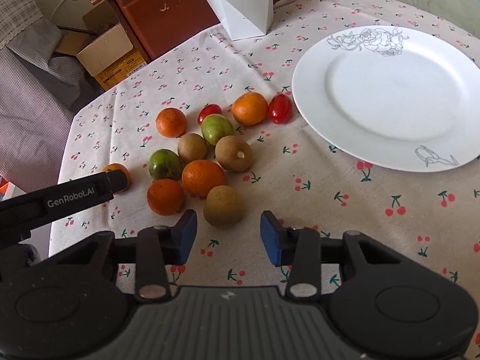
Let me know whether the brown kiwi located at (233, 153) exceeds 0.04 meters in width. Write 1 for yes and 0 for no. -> 0
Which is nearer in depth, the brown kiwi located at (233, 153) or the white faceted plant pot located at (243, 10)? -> brown kiwi
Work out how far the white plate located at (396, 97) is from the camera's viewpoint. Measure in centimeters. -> 18.9
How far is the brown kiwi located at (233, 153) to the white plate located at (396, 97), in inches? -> 6.1
